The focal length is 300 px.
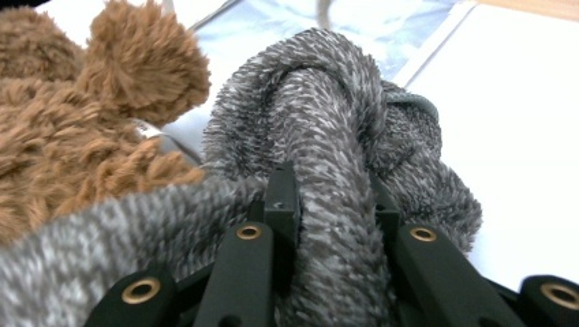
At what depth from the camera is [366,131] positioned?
4.14 inches

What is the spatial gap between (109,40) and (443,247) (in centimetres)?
18.1

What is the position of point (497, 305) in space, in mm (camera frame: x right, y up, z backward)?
(35, -24, -49)

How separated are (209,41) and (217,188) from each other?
10.57 inches

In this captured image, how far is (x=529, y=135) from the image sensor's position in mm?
190

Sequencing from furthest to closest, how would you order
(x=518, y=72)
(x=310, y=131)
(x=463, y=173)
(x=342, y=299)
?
(x=518, y=72), (x=463, y=173), (x=310, y=131), (x=342, y=299)

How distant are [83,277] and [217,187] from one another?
0.134ft

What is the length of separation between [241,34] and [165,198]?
0.899ft

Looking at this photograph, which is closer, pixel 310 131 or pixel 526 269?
pixel 310 131

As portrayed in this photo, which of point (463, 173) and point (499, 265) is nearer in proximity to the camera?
point (499, 265)

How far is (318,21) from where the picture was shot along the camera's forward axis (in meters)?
0.307

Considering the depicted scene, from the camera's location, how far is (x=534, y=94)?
0.685ft

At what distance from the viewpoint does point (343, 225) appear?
0.073 meters

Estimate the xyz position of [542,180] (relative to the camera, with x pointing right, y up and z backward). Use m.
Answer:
(0.148, -0.009, -0.171)

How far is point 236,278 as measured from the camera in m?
0.056

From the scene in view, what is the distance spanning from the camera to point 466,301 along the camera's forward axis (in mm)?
50

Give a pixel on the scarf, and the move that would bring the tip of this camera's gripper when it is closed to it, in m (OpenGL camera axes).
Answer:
(328, 136), offset (0.003, 0.016, 0.025)

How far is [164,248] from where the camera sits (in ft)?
0.258
